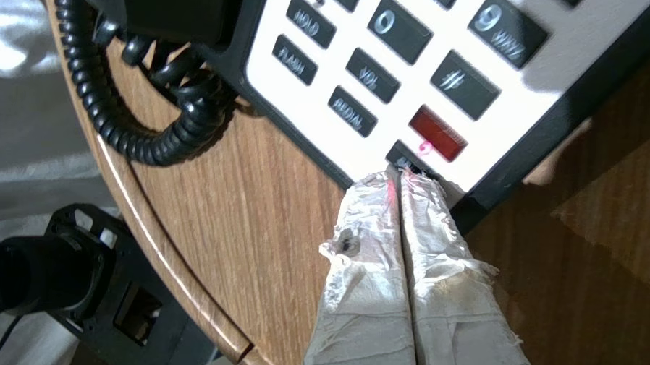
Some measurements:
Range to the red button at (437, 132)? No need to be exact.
5 in.
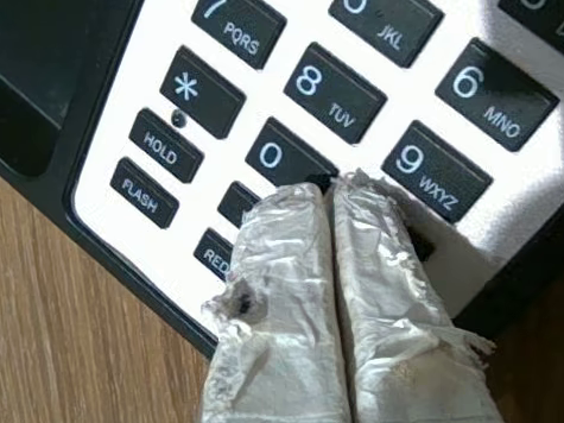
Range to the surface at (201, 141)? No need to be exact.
5 in.
